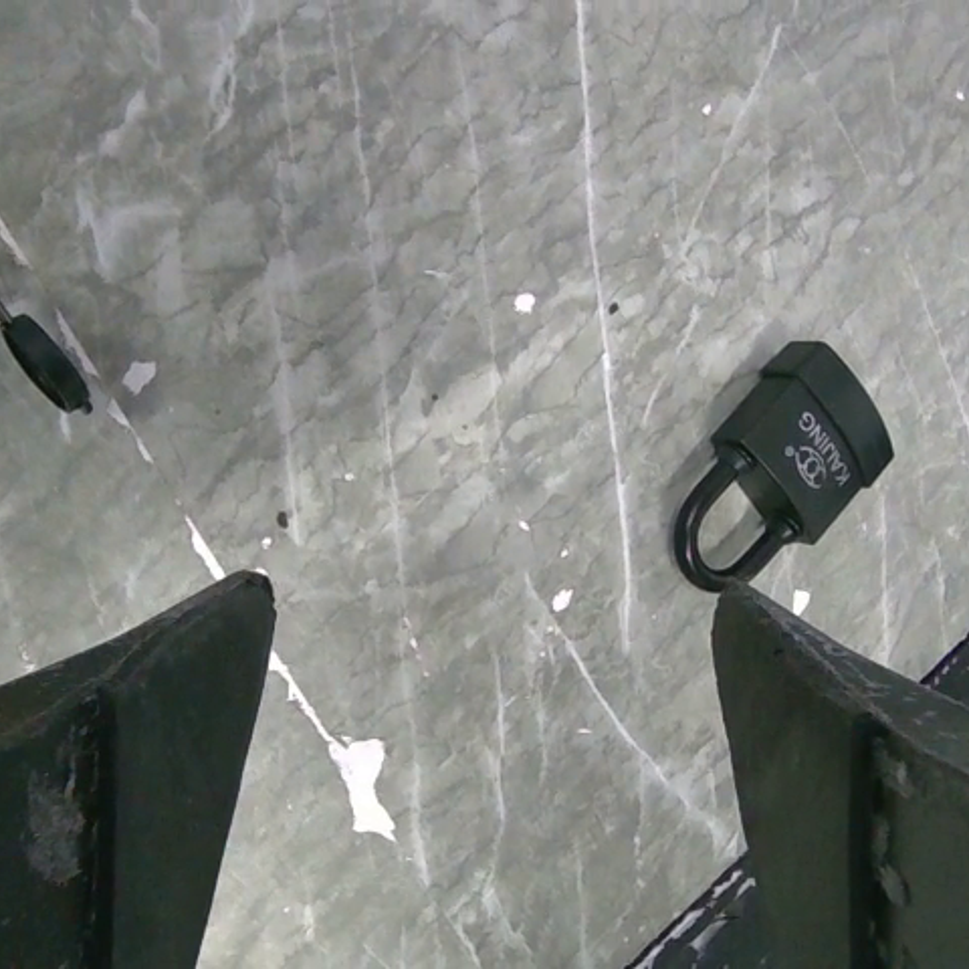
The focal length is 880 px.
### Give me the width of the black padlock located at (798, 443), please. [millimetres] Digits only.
52

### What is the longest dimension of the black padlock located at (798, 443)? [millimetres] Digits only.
89

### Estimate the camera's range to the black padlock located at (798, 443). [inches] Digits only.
11.5

